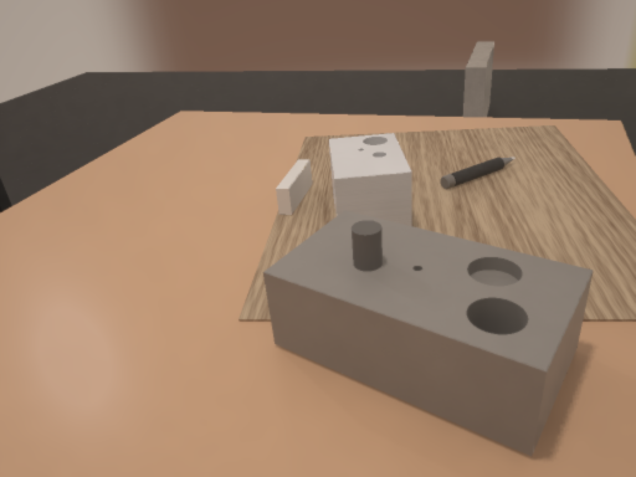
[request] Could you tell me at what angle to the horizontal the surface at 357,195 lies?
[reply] ~90°
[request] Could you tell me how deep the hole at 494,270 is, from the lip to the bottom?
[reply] ~9 millimeters
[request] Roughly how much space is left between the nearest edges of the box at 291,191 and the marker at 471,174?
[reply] ~122 millimeters
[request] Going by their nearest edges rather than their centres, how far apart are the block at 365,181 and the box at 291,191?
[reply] ~25 millimeters
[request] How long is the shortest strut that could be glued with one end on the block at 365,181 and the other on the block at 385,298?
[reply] ~52 millimeters
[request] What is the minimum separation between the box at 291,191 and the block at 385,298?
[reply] ~109 millimeters
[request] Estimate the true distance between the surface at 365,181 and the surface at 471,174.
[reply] ~139 millimeters
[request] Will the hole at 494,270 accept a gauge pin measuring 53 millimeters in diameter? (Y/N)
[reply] N
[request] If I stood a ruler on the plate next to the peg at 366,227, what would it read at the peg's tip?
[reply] ~23 millimeters
